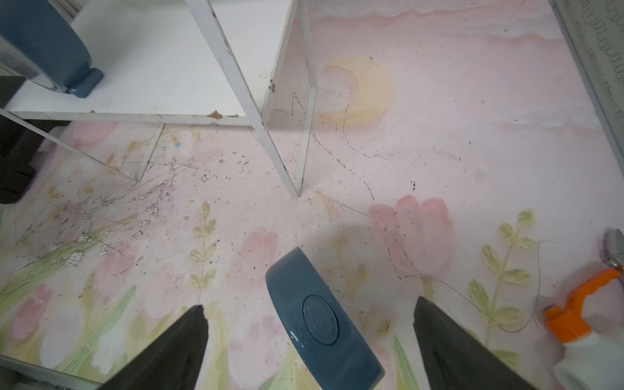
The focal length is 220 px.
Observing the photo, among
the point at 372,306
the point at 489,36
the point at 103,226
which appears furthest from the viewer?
the point at 489,36

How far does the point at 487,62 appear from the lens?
365 mm

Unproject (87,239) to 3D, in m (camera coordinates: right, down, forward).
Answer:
(-0.353, 0.072, 0.347)

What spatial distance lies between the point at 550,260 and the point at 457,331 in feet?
0.95

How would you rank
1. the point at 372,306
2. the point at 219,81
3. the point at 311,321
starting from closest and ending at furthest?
the point at 311,321, the point at 219,81, the point at 372,306

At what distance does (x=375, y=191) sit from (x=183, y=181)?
0.31m

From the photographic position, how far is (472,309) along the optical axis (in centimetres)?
24.3

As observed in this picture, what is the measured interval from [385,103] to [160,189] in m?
0.40

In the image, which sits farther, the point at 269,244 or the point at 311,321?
the point at 269,244

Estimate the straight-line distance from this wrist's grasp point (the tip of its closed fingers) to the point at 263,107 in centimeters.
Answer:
14.7

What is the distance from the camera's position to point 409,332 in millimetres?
244

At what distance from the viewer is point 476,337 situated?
0.23m

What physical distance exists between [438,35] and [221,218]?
48.5cm

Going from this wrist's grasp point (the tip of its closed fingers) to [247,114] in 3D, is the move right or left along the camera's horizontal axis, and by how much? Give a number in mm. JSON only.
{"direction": "left", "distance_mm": 47}

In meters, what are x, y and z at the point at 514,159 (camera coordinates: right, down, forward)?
(0.283, -0.040, 0.299)

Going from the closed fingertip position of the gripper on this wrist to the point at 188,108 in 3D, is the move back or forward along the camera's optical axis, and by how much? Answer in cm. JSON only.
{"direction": "forward", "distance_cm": 9.5}

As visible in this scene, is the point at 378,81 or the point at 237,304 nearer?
the point at 237,304

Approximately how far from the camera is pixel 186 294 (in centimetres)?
29.4

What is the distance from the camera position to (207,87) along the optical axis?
0.20 meters

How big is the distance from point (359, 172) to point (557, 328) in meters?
0.26

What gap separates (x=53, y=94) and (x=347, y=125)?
1.159 ft

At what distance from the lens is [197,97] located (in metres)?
0.19

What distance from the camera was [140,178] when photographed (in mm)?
376

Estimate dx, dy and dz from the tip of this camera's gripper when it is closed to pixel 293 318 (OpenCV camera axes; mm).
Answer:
(-12, 32, 57)

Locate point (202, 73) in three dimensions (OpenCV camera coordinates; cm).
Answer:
(-9.9, -10.3, 20.4)

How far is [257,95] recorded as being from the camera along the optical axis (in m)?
0.18
